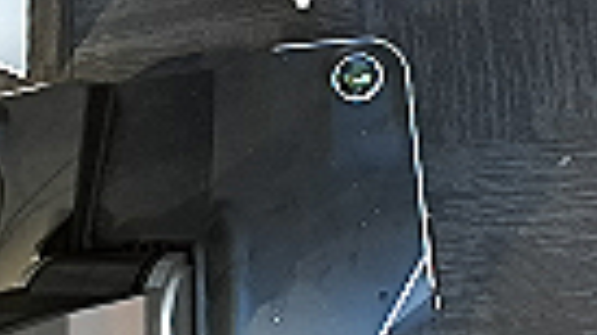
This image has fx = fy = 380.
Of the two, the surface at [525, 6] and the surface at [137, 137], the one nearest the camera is the surface at [137, 137].
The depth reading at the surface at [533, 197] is 0.636 metres.
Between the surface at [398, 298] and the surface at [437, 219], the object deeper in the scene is the surface at [437, 219].
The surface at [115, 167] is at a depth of 0.506 metres.
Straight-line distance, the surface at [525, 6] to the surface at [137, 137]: 0.661 metres.
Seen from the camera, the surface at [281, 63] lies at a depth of 0.459 metres.
